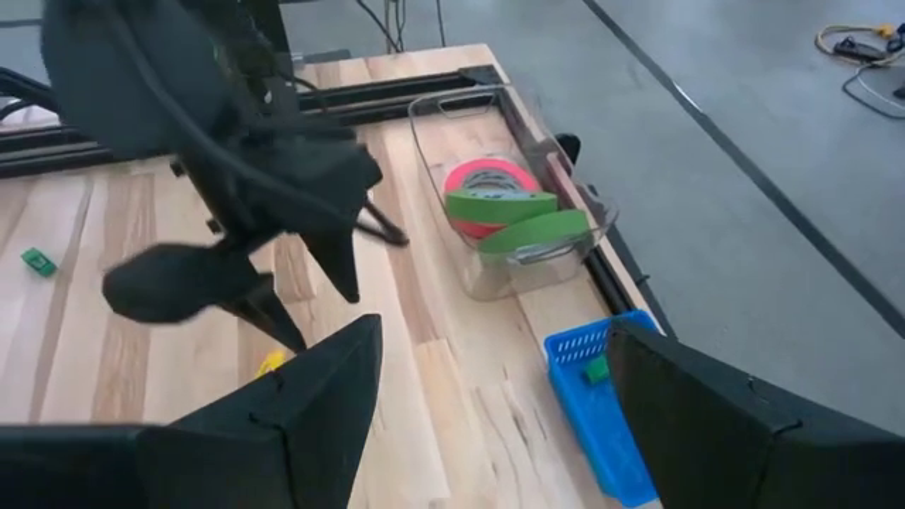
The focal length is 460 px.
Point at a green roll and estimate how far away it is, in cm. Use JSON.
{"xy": [475, 205], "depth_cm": 46.6}
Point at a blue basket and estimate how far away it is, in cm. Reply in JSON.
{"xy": [563, 354], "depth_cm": 45.8}
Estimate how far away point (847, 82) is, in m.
2.36
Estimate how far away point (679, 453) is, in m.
0.08
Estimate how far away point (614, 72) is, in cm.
234.1
